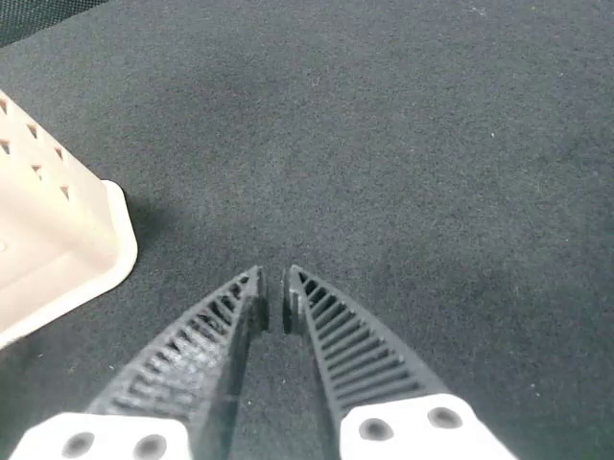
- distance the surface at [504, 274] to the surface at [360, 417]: 11.2 cm
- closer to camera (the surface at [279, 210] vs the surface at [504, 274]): the surface at [504, 274]
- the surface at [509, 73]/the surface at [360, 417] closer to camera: the surface at [360, 417]
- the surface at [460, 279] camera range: 16.8 cm
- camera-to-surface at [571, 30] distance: 20.9 cm
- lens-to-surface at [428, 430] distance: 7.3 cm
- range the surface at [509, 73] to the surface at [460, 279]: 10.7 cm
